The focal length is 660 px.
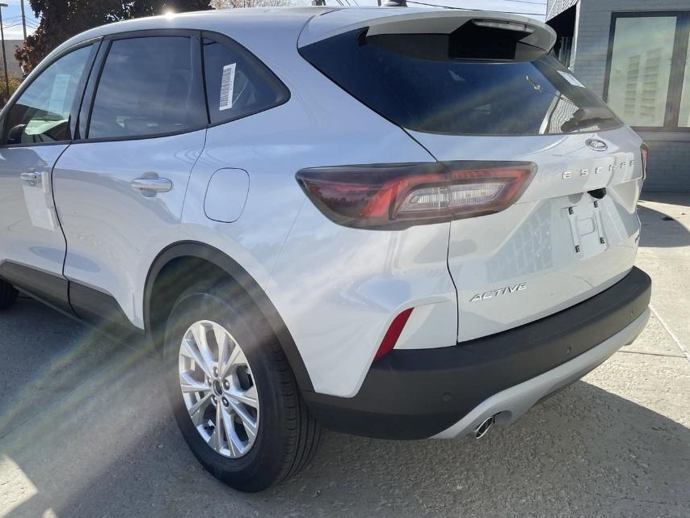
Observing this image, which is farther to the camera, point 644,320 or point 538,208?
point 644,320

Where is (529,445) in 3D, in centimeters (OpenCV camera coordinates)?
(80, 81, 290)

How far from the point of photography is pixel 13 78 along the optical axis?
58.6m

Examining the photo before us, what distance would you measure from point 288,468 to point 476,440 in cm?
97

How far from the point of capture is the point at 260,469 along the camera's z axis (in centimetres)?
239

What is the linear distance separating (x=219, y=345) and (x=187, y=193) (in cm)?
58

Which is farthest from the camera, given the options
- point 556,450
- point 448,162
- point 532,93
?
point 556,450

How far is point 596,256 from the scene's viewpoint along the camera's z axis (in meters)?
2.44

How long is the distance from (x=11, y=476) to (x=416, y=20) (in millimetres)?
2384

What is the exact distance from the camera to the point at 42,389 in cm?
343

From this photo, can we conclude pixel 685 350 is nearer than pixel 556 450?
No

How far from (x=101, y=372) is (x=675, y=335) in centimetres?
344

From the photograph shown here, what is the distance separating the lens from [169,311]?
276 cm

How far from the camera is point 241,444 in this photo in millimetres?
2506

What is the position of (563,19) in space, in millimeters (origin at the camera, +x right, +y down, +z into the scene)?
(3990, -4370, 12047)

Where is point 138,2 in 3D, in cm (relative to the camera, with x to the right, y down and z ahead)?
(-492, -611, 1547)

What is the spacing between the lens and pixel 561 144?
2.23 metres

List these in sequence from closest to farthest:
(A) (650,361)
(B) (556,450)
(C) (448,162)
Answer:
(C) (448,162), (B) (556,450), (A) (650,361)

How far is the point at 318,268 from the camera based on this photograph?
6.61ft

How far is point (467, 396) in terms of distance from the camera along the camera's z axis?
201cm

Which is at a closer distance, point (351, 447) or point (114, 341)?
point (351, 447)

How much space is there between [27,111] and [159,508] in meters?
2.41

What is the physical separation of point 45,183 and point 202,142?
4.12 ft
